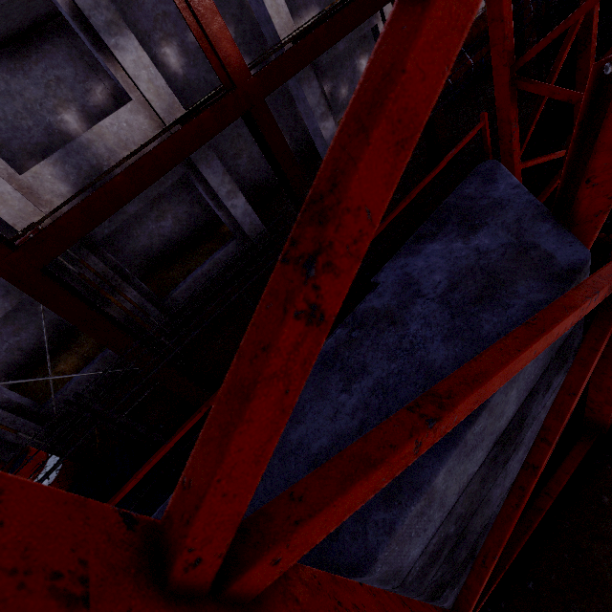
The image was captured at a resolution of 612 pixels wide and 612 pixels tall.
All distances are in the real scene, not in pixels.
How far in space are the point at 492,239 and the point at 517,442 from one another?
1.52 m

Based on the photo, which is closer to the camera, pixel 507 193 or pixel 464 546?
pixel 464 546

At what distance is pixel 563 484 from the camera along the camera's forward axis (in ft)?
8.89

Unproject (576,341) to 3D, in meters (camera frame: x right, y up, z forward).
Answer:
(2.06, -0.27, 2.33)

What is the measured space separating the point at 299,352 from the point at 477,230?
261cm

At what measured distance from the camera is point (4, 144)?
8805 mm

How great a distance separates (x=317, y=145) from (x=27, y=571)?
11625 mm

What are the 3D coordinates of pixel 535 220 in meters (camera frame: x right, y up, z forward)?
(1.72, 0.64, 2.30)

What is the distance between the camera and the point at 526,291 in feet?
6.41

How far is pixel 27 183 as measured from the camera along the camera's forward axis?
21.2 feet

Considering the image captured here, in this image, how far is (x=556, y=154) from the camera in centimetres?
523

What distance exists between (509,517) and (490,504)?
0.49 meters

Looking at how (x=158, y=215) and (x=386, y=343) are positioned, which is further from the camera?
(x=158, y=215)

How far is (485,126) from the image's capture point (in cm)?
291

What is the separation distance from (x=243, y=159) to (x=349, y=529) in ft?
44.6

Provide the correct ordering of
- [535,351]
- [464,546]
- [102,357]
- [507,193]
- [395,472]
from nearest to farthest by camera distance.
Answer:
[395,472] → [535,351] → [464,546] → [507,193] → [102,357]

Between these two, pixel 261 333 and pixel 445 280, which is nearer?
pixel 261 333

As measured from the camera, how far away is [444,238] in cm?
265

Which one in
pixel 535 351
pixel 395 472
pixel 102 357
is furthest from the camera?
pixel 102 357

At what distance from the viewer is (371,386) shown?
2.03m

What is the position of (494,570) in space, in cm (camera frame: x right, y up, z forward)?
(138, -194, 224)

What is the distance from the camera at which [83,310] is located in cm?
427

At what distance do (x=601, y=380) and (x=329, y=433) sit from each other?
2.40 m
